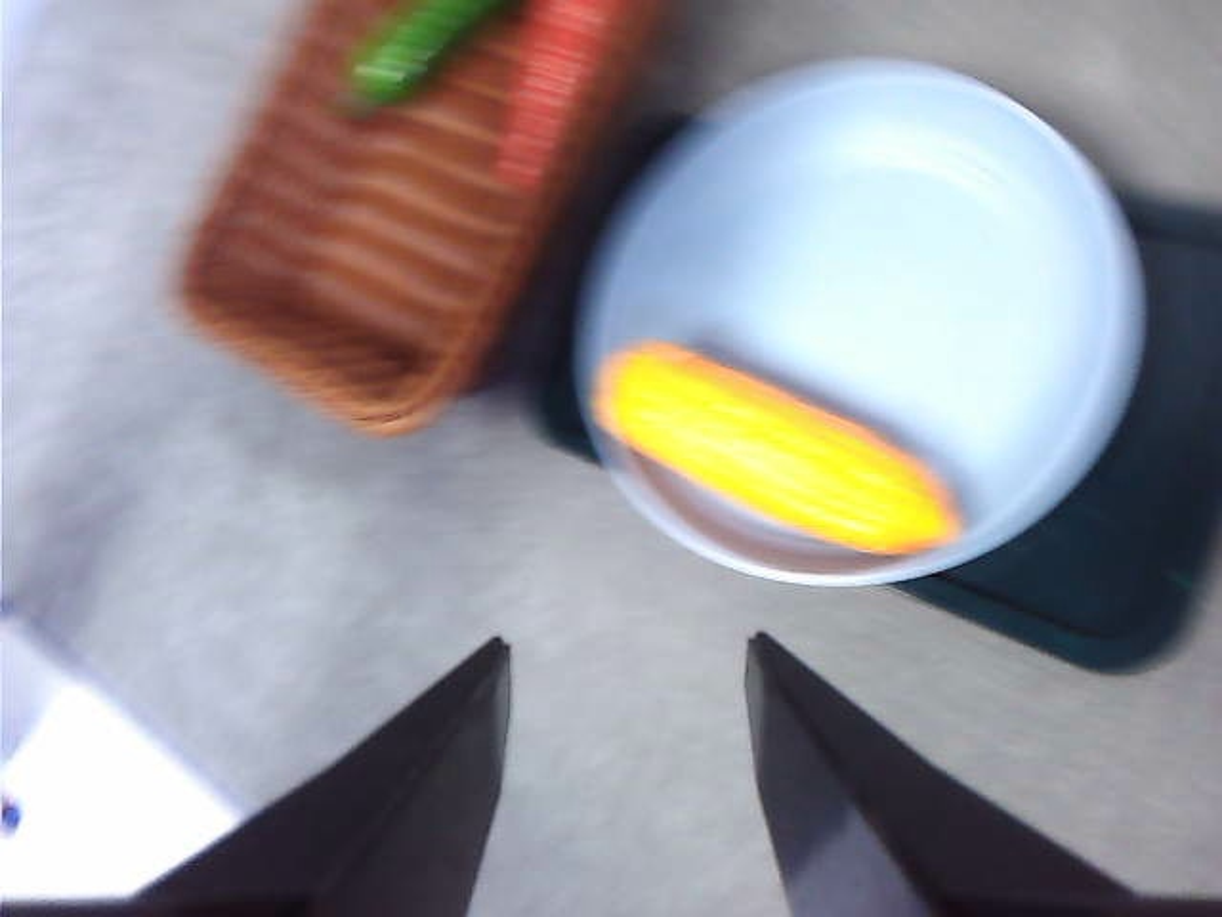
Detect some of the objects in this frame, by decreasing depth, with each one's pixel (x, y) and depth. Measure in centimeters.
- brown woven basket: [371, 266]; 44.9 cm
- light blue plate: [909, 251]; 33.7 cm
- yellow toy corn: [820, 472]; 29.4 cm
- black tray: [1106, 581]; 28.8 cm

